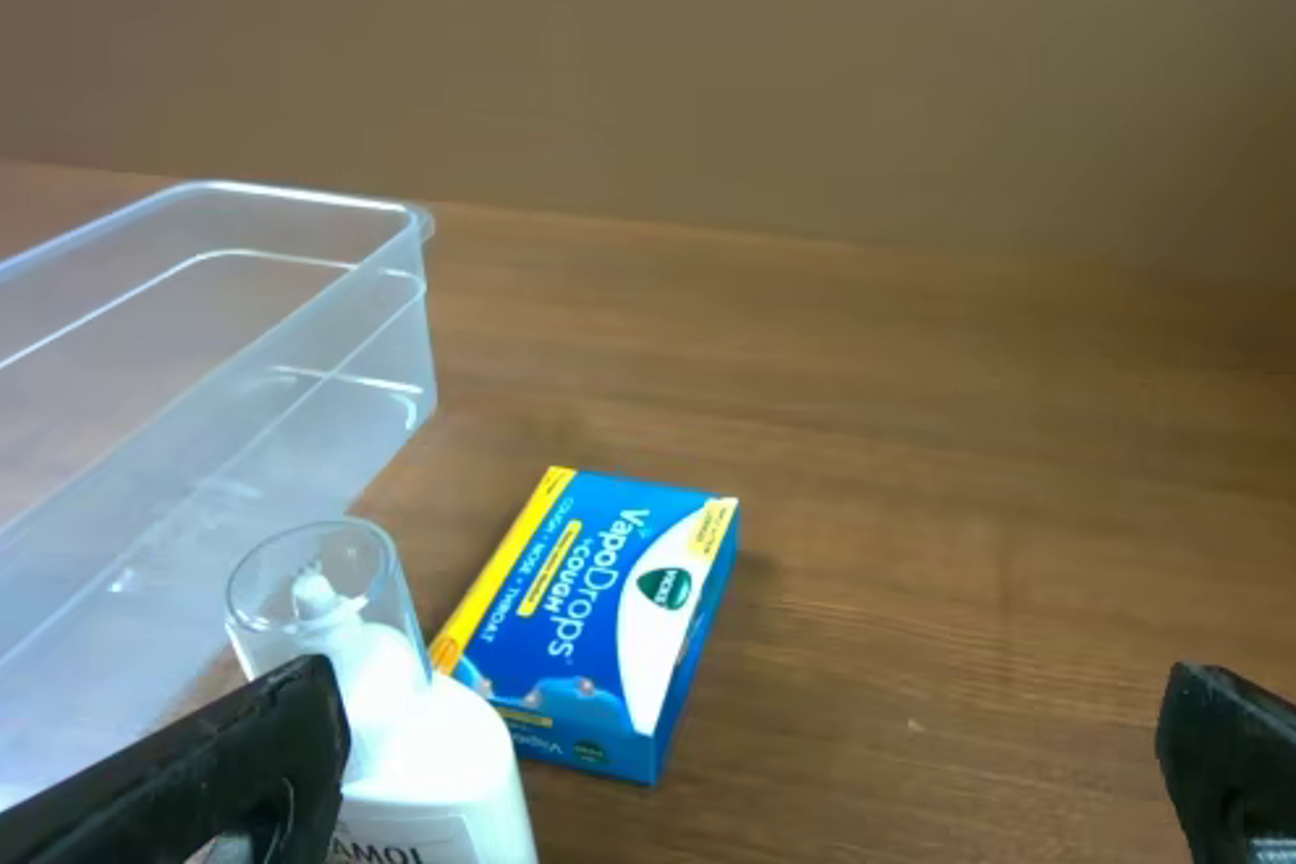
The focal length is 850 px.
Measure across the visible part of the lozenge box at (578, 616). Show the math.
Physical size ≈ 10.8 cm
Edges: (531, 756), (624, 481)
Apparent size = √((624 - 531)² + (756 - 481)²) = 290 px
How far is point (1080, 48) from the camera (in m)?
0.536
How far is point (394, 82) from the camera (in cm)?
60.0
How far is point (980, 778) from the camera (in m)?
0.277
